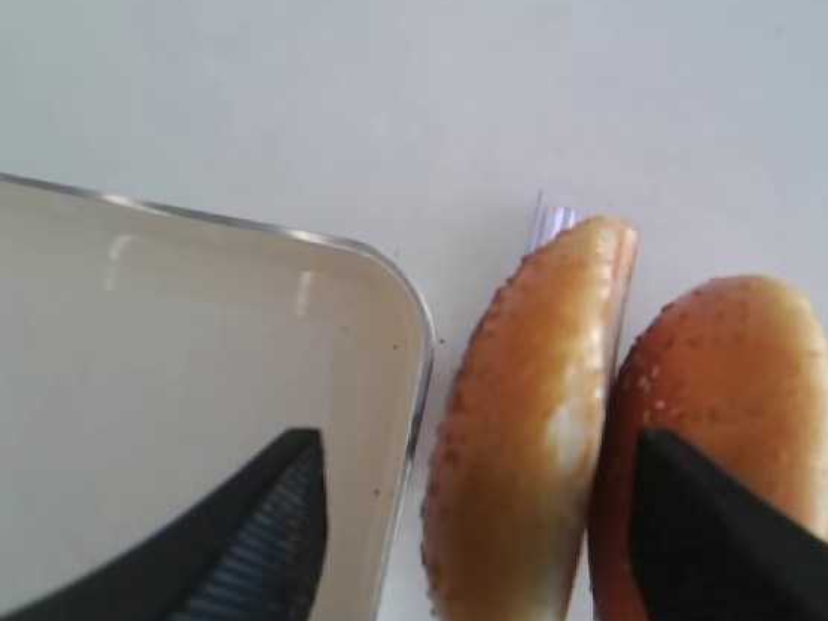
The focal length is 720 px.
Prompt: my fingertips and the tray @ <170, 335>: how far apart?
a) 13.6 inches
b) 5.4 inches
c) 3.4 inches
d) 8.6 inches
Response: b)

